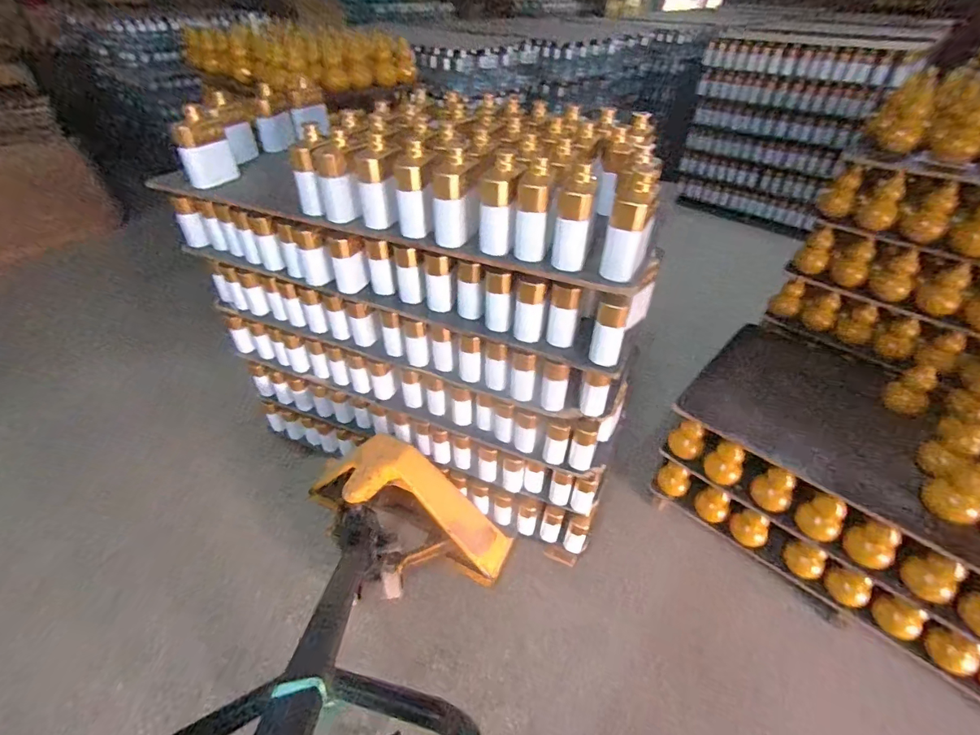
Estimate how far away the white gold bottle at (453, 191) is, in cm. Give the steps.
Opposite edges: (452, 147), (452, 249)
Actual size ≈ 18.6 cm
Size in pixels = 249 − 147 = 102 px
Focal length ≈ 450 px
Depth = focal length × actual size / size in pixels = 450 × 18.6 / 102 = 82.1 cm
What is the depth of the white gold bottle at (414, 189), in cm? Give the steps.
Opposite edges: (409, 140), (413, 239)
Actual size ≈ 18.5 cm
Size in pixels = √((413 − 409)² + (239 − 140)²) = 99 px
Depth = focal length × actual size / size in pixels = 450 × 18.5 / 99 = 84.1 cm
